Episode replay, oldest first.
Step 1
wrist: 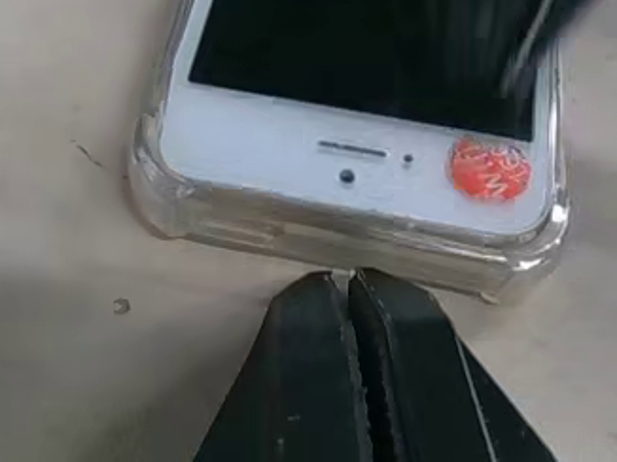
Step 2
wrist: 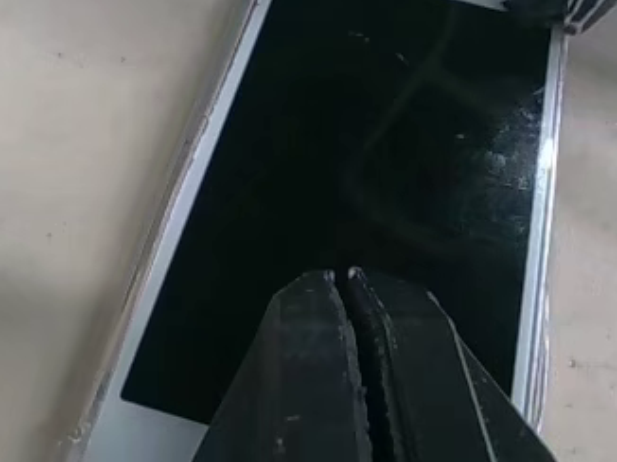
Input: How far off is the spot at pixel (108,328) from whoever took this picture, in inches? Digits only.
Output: 4.2
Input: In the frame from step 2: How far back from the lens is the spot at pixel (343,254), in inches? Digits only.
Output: 4.4
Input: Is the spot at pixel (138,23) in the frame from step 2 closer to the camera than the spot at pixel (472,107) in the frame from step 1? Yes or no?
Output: No
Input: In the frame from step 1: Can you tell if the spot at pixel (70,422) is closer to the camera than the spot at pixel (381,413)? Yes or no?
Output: No
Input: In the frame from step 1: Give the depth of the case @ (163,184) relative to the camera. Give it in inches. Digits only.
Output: 3.9
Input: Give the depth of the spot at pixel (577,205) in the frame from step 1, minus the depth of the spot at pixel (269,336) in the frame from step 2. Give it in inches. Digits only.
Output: 1.5
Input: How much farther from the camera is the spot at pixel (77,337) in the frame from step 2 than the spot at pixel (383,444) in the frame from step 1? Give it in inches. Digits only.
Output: 1.6
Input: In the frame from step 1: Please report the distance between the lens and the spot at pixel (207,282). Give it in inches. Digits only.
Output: 4.0
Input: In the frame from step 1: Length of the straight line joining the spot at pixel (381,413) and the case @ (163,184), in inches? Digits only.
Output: 1.8
